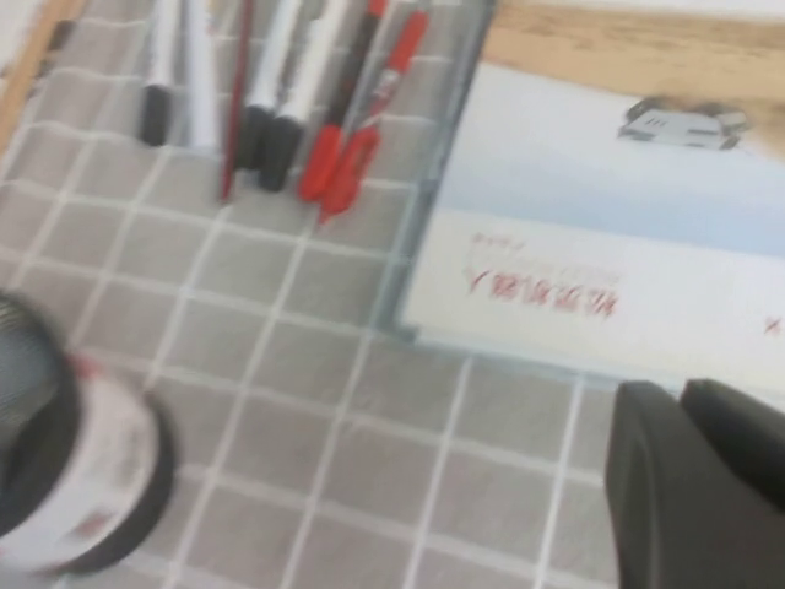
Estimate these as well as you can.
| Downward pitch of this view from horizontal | 64 deg |
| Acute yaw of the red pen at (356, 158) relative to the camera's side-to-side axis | 70 deg |
